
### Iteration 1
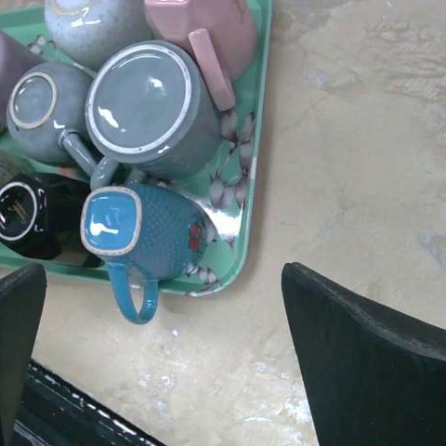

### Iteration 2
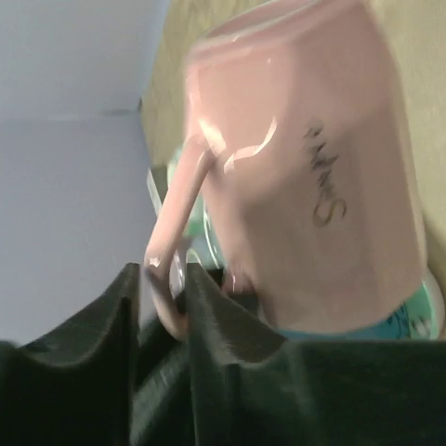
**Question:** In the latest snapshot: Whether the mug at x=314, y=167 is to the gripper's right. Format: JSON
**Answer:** {"result": true}

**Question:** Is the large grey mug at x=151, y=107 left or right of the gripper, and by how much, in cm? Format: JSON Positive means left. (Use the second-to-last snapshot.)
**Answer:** {"left_cm": 1.0}

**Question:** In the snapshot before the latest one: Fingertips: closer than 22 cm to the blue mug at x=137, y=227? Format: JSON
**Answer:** {"result": true}

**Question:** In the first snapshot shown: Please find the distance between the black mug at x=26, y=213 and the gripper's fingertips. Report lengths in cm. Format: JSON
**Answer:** {"result_cm": 19.8}

